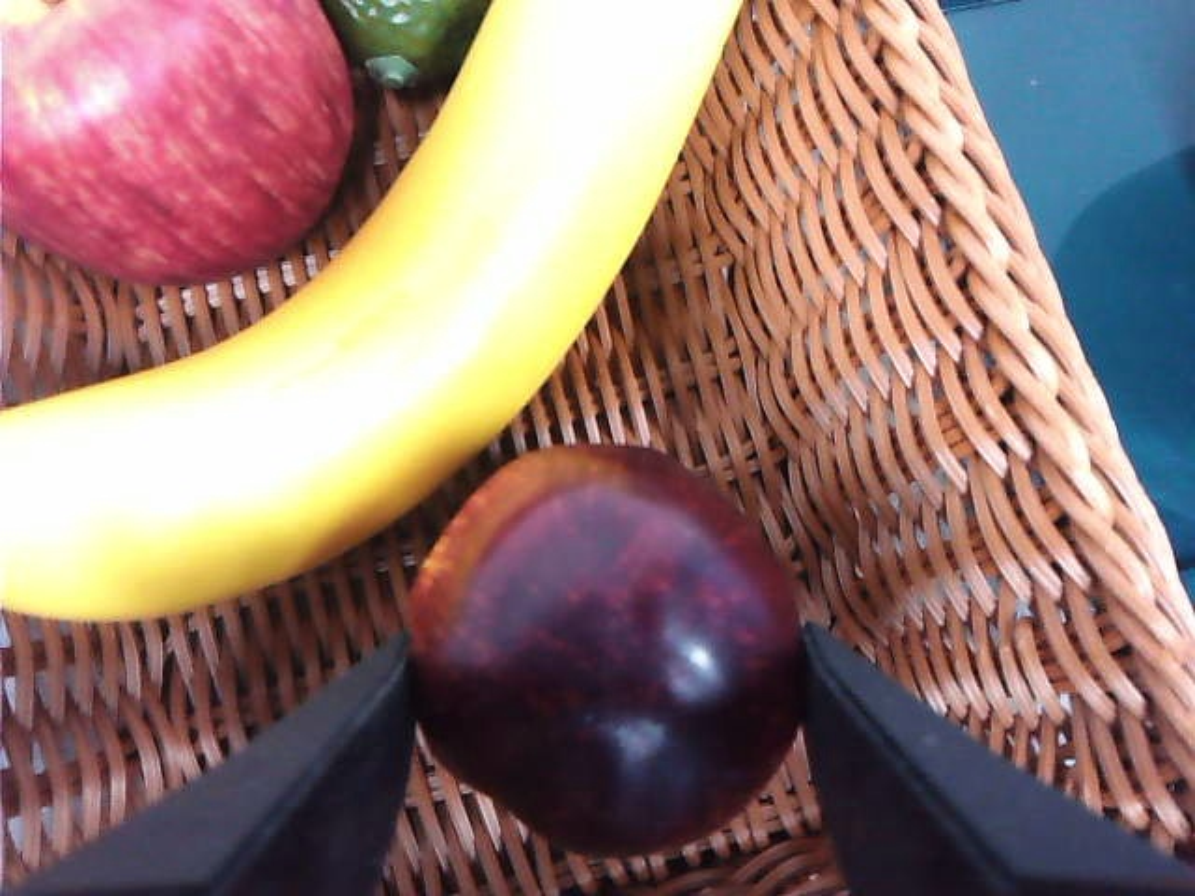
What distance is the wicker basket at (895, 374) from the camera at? Its depth is about 5.9 inches.
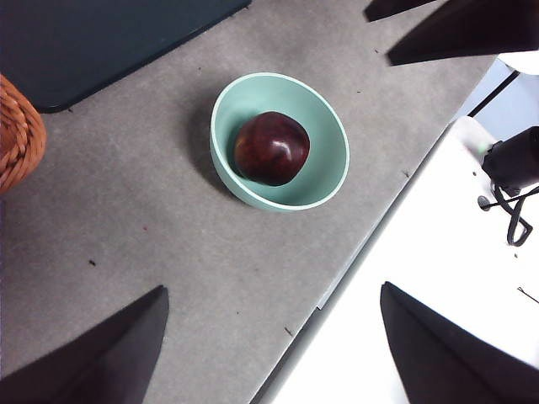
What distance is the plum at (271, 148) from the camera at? Its depth is about 11.6 inches.
